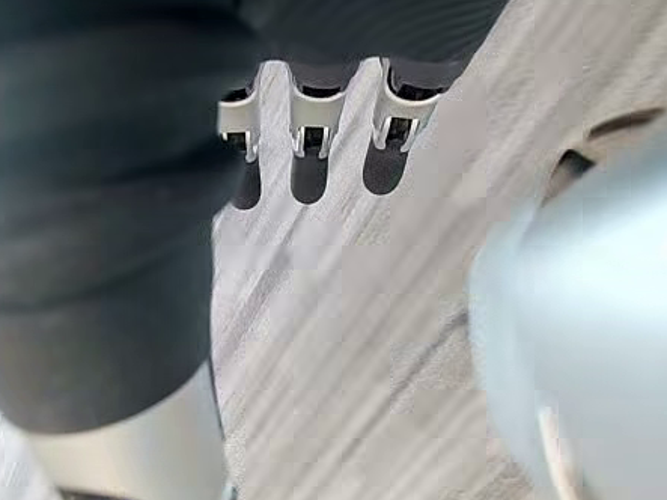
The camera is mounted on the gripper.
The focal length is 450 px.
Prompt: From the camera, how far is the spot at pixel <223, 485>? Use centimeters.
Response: 7.9 centimeters

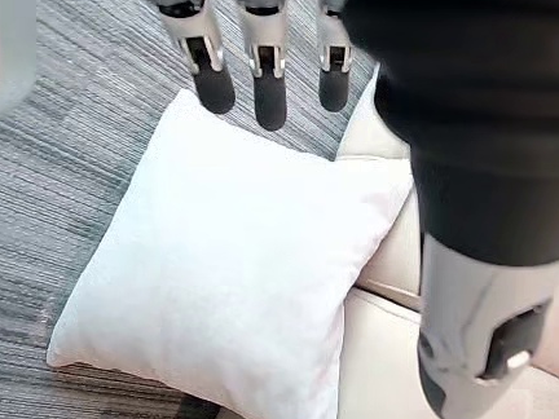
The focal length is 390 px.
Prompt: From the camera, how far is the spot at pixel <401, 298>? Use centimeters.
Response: 49.1 centimeters

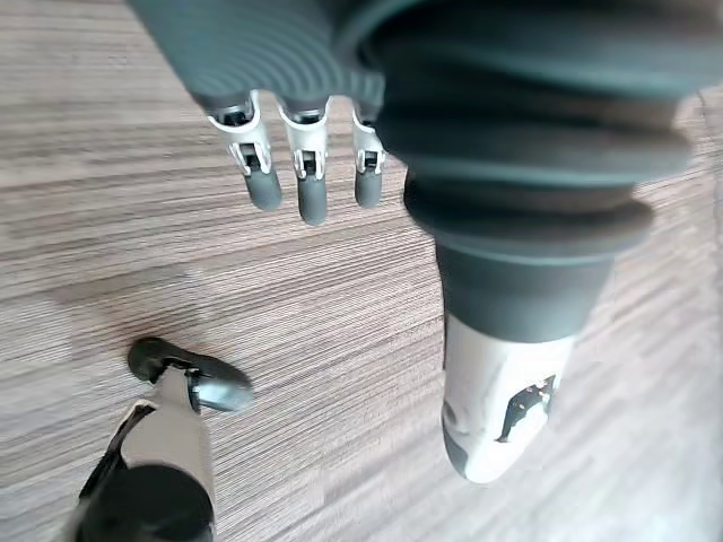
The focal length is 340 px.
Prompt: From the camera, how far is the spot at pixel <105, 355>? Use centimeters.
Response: 46.4 centimeters

